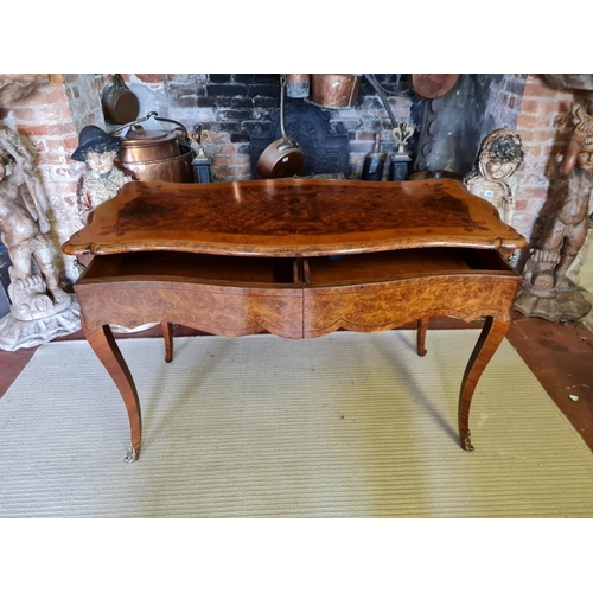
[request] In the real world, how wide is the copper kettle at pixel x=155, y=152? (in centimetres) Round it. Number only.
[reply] 38
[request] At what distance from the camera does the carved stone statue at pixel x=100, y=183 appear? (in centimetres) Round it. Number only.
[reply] 243
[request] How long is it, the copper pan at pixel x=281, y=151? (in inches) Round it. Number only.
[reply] 17
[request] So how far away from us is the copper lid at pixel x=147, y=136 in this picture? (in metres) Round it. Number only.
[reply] 2.60
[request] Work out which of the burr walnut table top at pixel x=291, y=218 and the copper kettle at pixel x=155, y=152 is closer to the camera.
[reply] burr walnut table top
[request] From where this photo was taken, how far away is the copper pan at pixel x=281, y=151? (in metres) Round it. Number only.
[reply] 2.69
